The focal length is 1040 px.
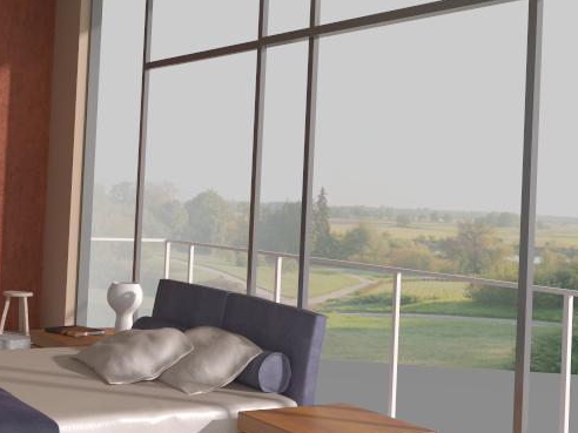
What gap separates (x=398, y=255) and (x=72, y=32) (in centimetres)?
1719

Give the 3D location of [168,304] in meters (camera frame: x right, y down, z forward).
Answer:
(-0.70, 0.51, 6.09)

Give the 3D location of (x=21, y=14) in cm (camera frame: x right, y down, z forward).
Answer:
(-225, -170, 869)

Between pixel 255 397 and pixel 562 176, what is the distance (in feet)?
68.4

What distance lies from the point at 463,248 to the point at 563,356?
19.8 metres

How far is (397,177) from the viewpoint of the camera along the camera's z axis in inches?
981

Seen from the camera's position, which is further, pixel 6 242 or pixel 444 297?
pixel 444 297

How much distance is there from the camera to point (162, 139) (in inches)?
1007

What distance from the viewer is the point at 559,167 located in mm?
24457

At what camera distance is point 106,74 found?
84.4 feet

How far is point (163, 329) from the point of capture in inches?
207

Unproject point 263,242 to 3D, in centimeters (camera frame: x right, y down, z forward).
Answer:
(-61, 62, 2531)

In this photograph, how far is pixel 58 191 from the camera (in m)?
8.64

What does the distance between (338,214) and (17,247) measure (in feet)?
54.8

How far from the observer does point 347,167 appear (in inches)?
987

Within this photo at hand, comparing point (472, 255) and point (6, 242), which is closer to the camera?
point (6, 242)

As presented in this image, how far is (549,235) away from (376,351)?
16.1ft

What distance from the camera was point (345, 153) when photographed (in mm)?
25057

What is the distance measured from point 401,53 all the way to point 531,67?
68.5 ft

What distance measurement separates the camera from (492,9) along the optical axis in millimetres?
24595
